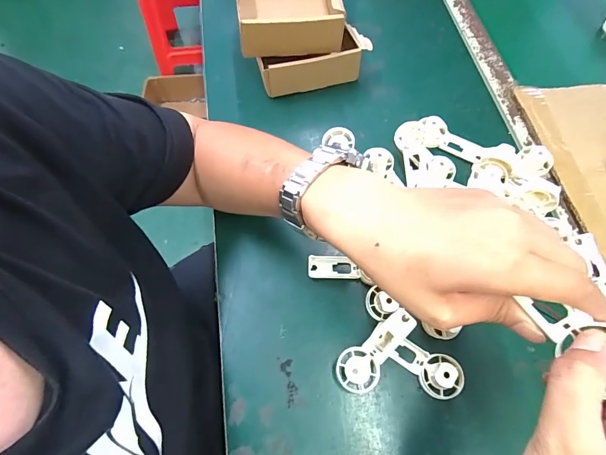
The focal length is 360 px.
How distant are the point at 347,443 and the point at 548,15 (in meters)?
0.767

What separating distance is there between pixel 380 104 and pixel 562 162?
9.45 inches

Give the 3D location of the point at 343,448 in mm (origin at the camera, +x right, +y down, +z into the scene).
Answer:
(38, 204, 331)

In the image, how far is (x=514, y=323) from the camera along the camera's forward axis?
217 millimetres

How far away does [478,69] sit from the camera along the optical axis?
52.6 cm

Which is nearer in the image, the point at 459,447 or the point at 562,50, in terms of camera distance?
the point at 459,447

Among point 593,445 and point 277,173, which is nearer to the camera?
point 593,445

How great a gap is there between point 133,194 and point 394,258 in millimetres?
225

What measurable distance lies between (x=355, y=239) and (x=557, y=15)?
0.698 meters

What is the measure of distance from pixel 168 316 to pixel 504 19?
766 millimetres

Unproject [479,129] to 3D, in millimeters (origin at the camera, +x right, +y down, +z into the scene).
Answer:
(238, -131, 481)

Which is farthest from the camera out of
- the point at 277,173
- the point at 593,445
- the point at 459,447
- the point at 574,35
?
the point at 574,35

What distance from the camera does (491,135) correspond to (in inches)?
18.78

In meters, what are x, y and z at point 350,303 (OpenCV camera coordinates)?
(0.052, 0.082, 0.387)

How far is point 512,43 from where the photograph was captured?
65.6 centimetres

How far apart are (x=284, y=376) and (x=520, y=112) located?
17.87 inches

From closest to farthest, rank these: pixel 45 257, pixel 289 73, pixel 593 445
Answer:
pixel 593 445 → pixel 45 257 → pixel 289 73

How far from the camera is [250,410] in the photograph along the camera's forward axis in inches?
13.55

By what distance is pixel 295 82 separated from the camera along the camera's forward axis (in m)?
0.491

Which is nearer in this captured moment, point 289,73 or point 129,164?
point 129,164

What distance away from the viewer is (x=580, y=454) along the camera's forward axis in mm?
160

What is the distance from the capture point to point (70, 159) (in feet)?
0.825

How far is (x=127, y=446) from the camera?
0.842 feet
